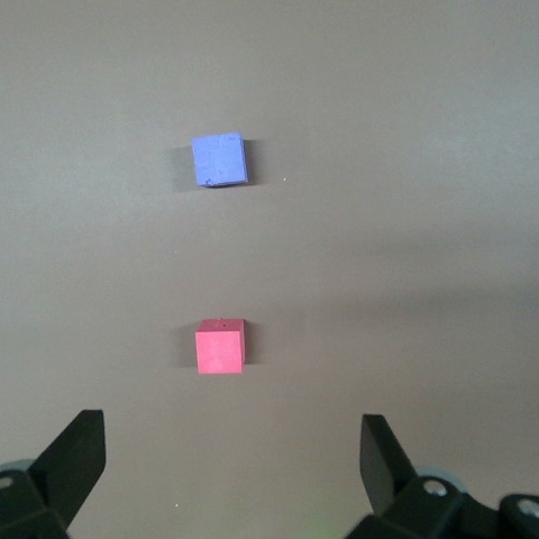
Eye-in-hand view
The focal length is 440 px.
Q: In the gripper's own frame, what's the up/down move from the current aim to the purple-blue cube at x=220, y=161? Tell me briefly.
A: You need 0.169 metres up.
Q: How far past the fingertips, in the pointing direction, is the pinkish-red cube at x=220, y=345? Tell me briefly.
A: Around 0.412 metres to go.
Q: left or right to line up w/ the pinkish-red cube at x=220, y=345? Tell me briefly.
A: Left!
Q: Forward gap along the tool axis between gripper tips and the purple-blue cube at x=220, y=161? Tell me briefly.
A: That'd be 0.391 metres.
